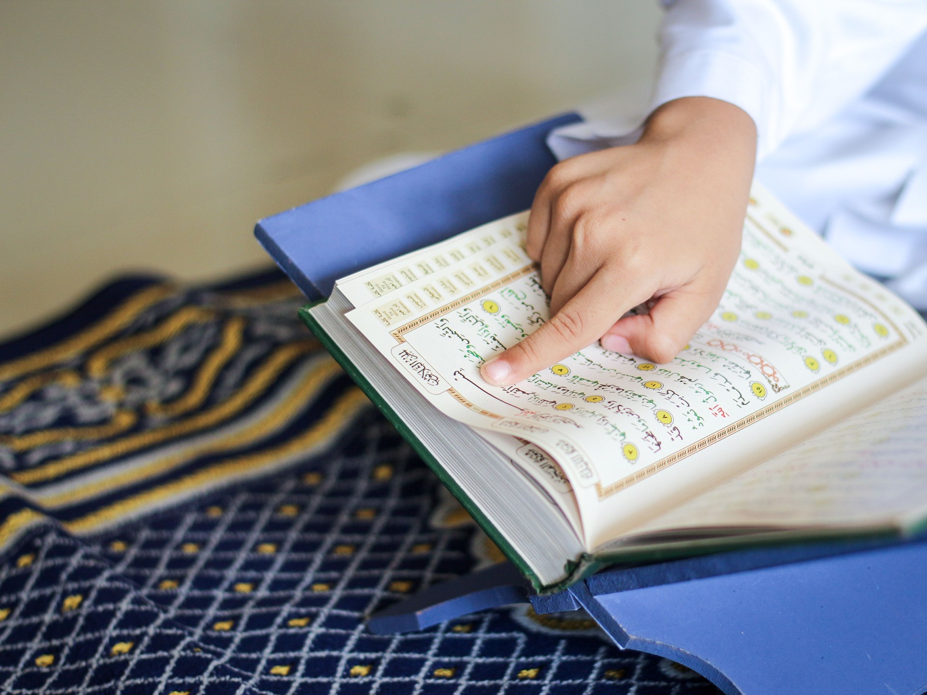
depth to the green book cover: 45.1 cm
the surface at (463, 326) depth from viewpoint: 47.8 cm
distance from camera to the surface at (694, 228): 48.8 cm
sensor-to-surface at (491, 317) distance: 48.7 cm
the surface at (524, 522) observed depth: 43.1 cm
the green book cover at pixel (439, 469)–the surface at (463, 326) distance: 6.6 cm
